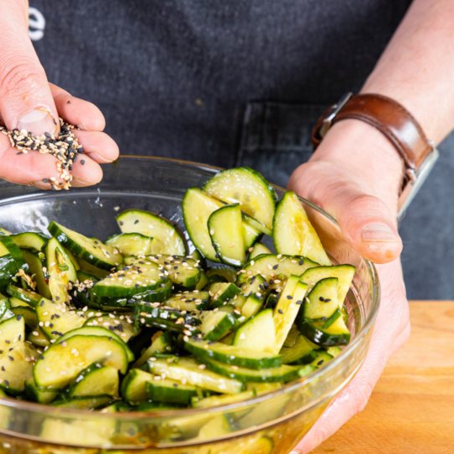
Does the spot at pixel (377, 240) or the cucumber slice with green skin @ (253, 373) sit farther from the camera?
the spot at pixel (377, 240)

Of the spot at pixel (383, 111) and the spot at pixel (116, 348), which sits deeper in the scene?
the spot at pixel (383, 111)

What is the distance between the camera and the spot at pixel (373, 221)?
around 39.7 centimetres

